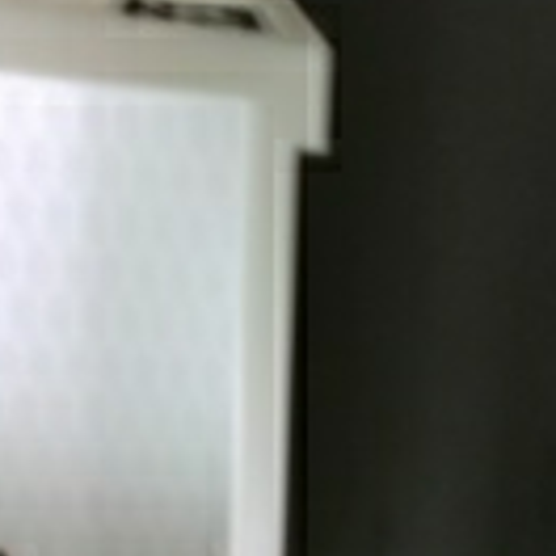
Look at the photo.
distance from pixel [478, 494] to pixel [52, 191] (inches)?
Around 3.8 inches, point to point.
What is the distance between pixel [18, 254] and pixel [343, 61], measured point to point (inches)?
Roughly 2.6 inches.
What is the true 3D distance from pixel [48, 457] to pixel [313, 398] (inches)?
They're about 2.2 inches apart.
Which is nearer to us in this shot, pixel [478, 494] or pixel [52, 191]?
Pixel [52, 191] is closest.
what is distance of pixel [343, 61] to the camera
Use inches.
Its depth is about 5.1 inches.
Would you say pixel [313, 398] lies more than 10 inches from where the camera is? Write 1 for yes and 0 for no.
0
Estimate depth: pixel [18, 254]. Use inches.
5.0 inches.
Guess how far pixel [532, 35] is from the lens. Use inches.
5.2 inches from the camera.
